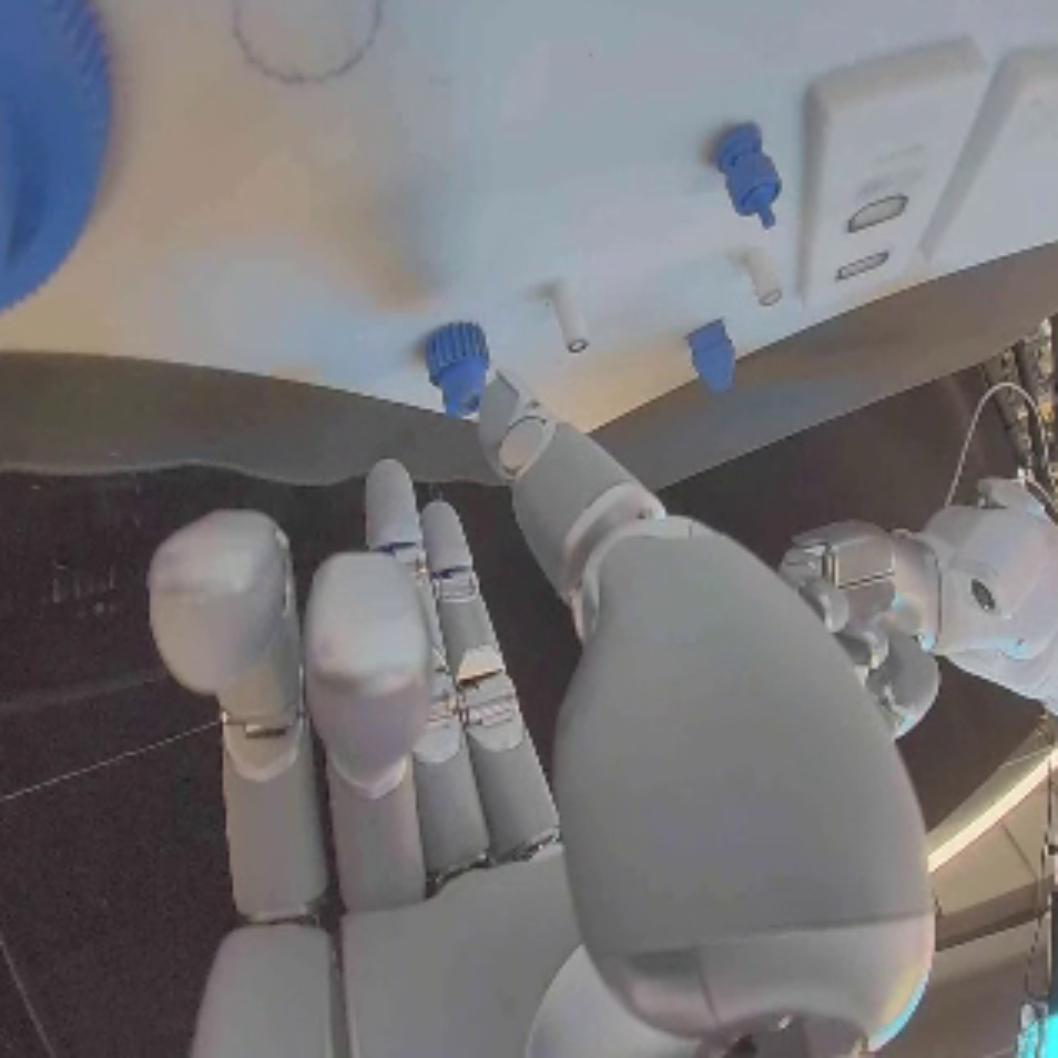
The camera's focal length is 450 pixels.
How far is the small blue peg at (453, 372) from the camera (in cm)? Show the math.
Actual size ≈ 2.0 cm
Endpoints: (431, 378), (489, 363)
Size in pixels = √((489 - 431)² + (378 - 363)²) = 60 px
Distance = focal length · actual size / size in pixels = 450 · 2.0 / 60 = 15.0 cm
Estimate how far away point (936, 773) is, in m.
1.02
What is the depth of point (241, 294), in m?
0.09
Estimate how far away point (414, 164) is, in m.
0.08
